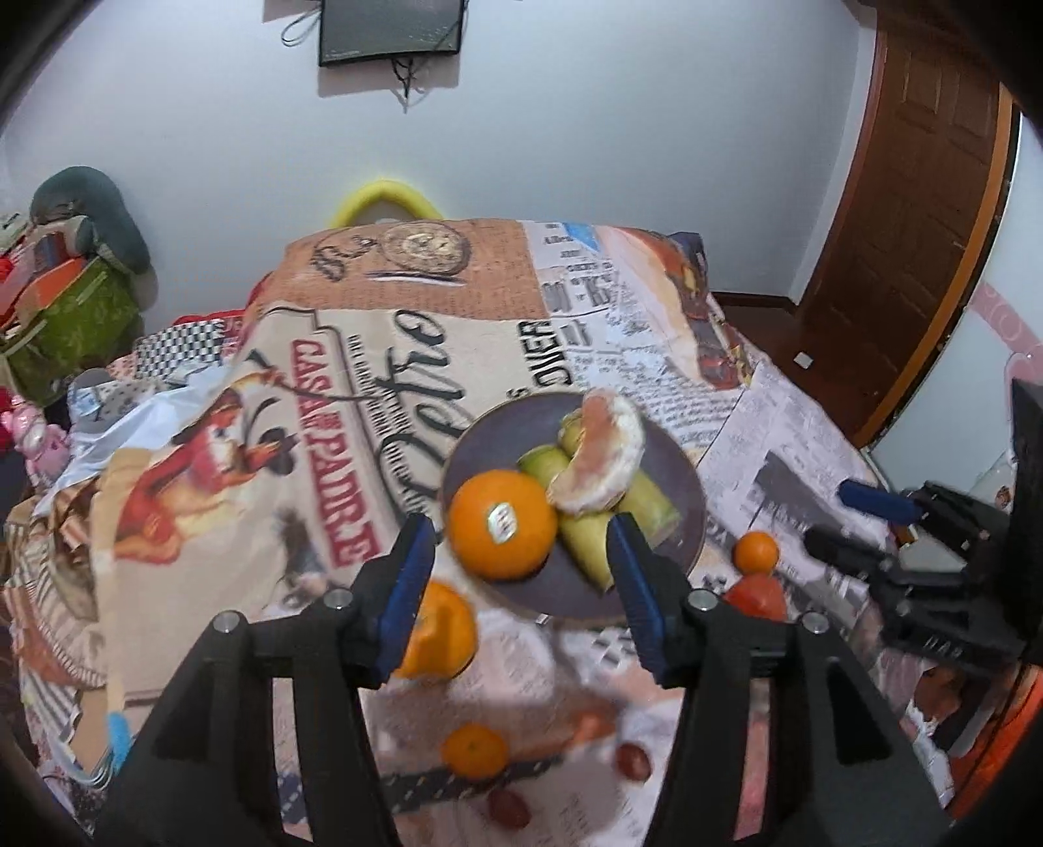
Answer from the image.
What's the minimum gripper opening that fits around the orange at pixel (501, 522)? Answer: About 0.065 meters.
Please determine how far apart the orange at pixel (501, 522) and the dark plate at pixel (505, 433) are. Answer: About 0.111 meters.
